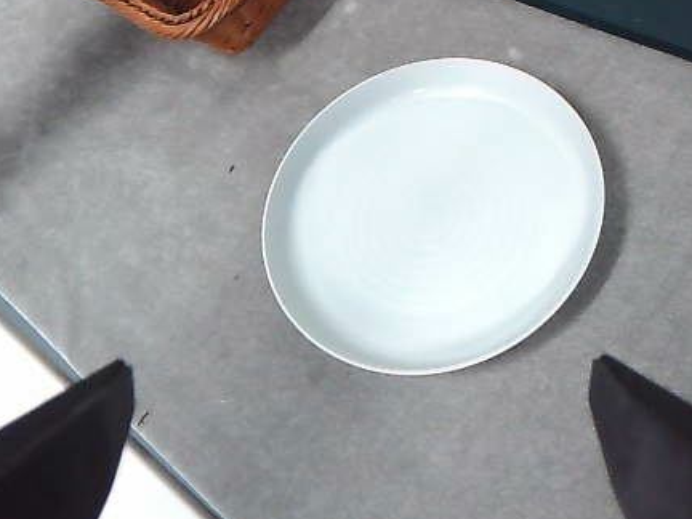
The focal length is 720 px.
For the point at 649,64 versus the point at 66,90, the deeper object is the point at 66,90.
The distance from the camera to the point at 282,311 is 0.406 metres.
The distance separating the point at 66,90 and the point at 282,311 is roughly 0.276 metres.
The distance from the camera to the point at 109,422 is 0.115 metres.
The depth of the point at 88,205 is 0.491 metres.
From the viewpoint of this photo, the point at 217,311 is 0.422 metres away.
